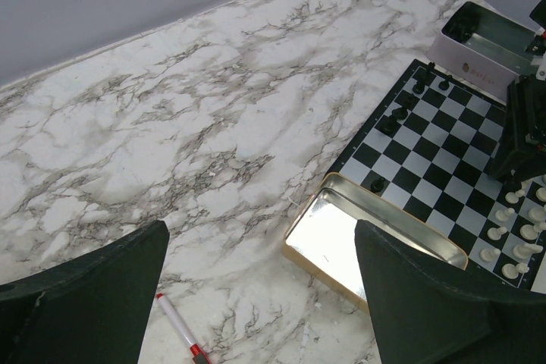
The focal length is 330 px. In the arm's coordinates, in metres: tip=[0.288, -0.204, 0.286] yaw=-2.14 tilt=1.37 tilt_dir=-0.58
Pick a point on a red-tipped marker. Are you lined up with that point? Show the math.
Red-tipped marker: at (180, 330)
Going straight down, the gripper lands at: (261, 310)
Error right in the picture ≈ -0.092 m
Error up in the picture ≈ -0.022 m
Picture right, in the arm's axes = (cos(yaw), sin(yaw)) = (cos(-2.14), sin(-2.14)) = (-0.539, -0.842)
Picture up, in the arm's axes = (-sin(yaw), cos(yaw)) = (0.842, -0.539)
Move = error right × picture right + error up × picture up = -0.092 × (-0.539, -0.842) + (-0.022) × (0.842, -0.539) = (0.031, 0.089) m
Target = tip + move = (0.288, -0.204) + (0.031, 0.089) = (0.319, -0.115) m
Length of the move = √(0.031² + 0.089²) = 0.094 m
Lined up (within 0.02 m)? 0.094 ≥ 0.02, so no
